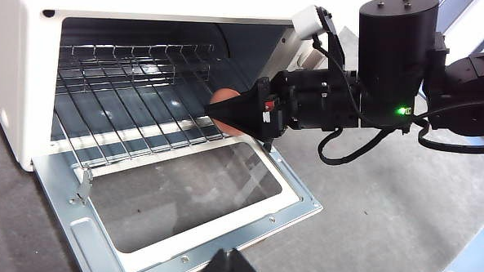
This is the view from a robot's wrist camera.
**Q: in the gripper's frame, how should the end effector translate to align with the oven seen at <19, 46> in m? Answer in a sentence.**
Adjust 0.15 m left and 0.06 m up.

**Estimate the camera's range to the oven seen at <19, 46>. I need it in m. Answer in a sentence.**
It's 0.26 m away.

**What's the approach-axis offset to the egg seen at <223, 97> from the fingertips in m? Tell me briefly.**
Close to 0.34 m.

